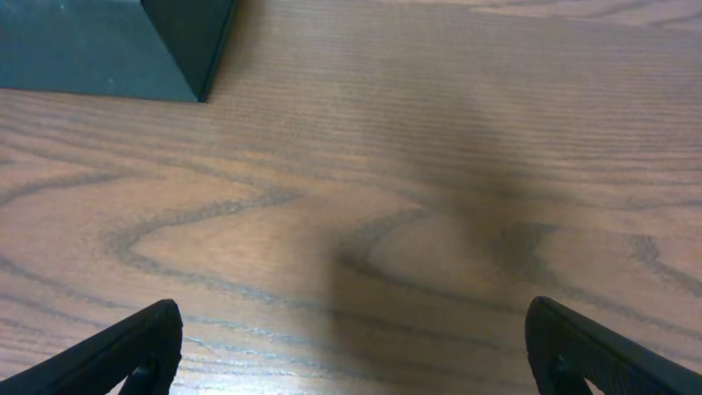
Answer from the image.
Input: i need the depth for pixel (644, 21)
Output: 0.280 m
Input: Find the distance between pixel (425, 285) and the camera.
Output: 0.199 m
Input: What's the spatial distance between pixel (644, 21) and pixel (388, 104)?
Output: 0.222 m
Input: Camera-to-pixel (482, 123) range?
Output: 0.242 m
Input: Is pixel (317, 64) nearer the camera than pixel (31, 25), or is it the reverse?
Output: pixel (31, 25)
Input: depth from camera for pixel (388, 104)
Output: 0.248 m
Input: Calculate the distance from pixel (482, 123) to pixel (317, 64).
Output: 0.125 m
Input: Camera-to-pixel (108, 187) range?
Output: 0.224 m
